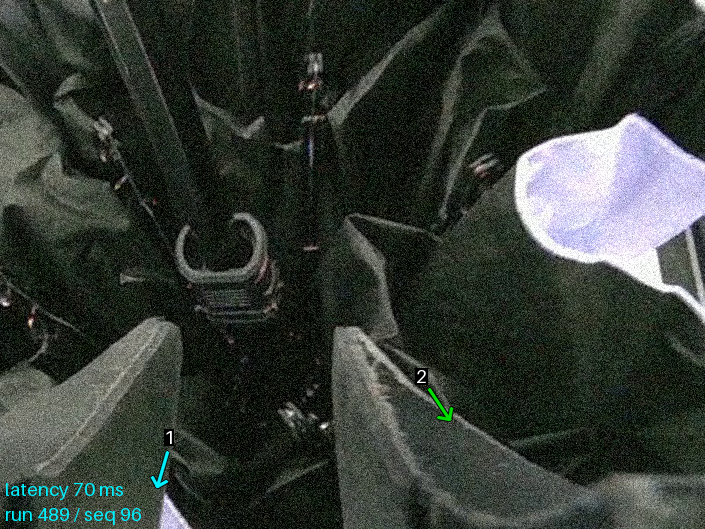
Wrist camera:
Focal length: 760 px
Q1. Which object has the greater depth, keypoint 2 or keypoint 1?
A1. Keypoint 1

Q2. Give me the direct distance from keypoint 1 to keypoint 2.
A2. 2.1 inches

